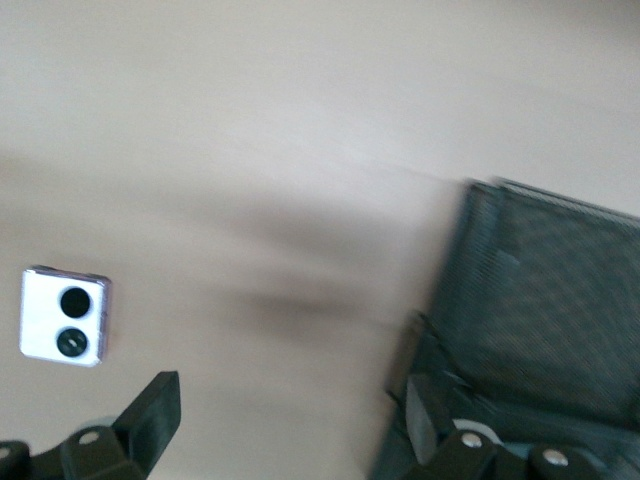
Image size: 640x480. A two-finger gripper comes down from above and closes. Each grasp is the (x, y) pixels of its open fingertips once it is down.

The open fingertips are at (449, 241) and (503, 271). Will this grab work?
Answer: Yes

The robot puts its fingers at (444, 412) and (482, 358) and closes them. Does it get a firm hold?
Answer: Yes

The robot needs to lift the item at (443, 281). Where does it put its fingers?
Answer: [[434, 276], [492, 306]]

